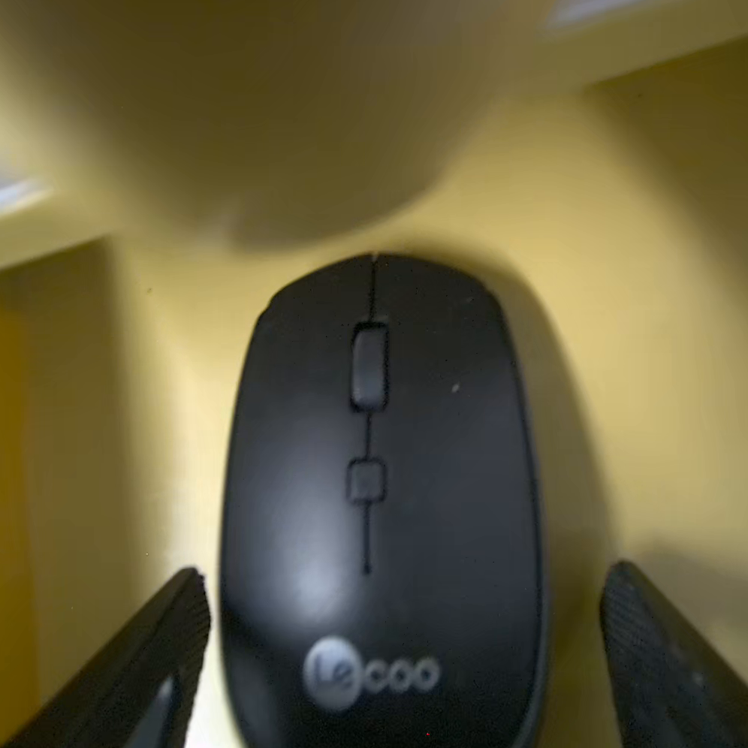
Pointing the fingers straight at the black mouse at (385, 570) calls for a shift of 0 centimetres to the left and 2 centimetres up.
